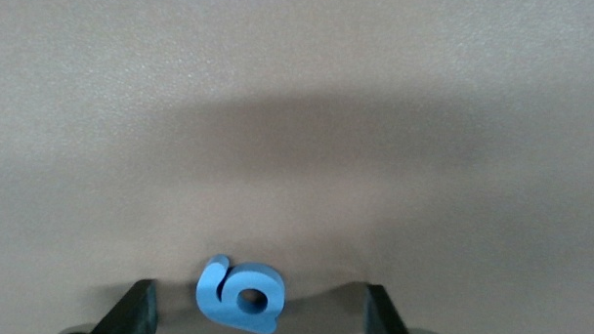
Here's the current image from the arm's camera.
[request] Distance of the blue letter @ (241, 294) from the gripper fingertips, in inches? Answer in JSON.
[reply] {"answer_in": 0.8}
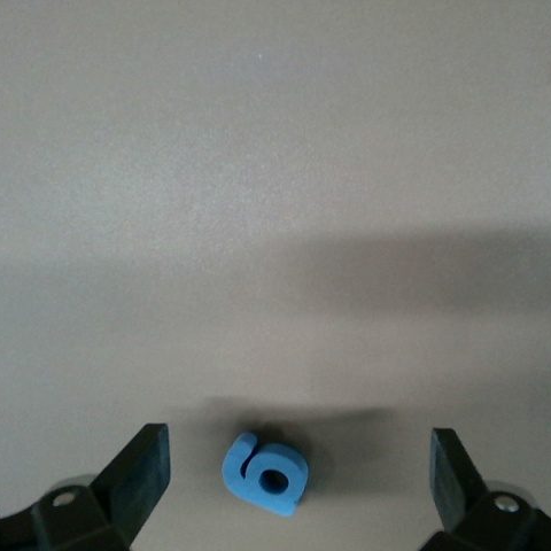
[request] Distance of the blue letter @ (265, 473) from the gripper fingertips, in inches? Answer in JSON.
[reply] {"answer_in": 0.9}
